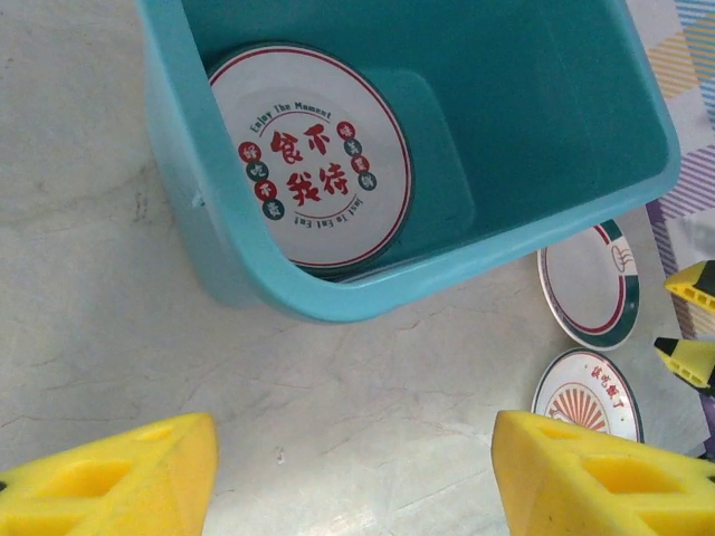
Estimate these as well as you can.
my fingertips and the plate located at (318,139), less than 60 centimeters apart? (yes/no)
Yes.

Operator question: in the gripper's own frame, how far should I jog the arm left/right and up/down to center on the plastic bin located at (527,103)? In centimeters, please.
15.4 centimeters right, 3.6 centimeters up.

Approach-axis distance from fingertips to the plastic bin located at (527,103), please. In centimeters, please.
33.6 centimeters.

